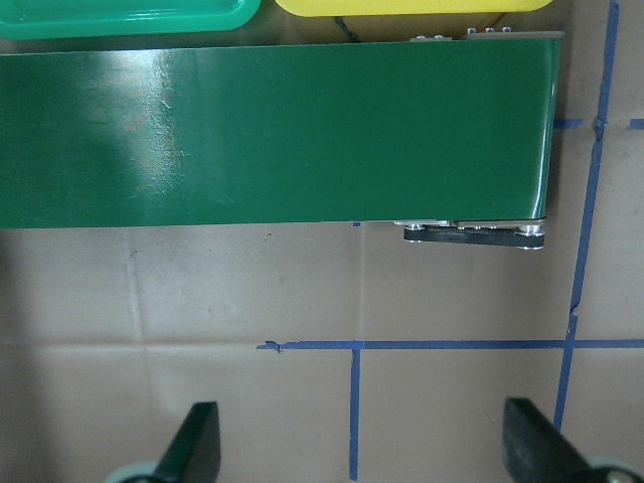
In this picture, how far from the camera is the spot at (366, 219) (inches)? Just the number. 16.3
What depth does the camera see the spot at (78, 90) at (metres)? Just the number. 0.388
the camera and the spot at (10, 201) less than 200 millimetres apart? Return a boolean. False
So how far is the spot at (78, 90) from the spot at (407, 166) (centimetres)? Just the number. 28.4
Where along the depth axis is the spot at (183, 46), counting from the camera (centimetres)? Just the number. 43.8
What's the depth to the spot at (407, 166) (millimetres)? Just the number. 401
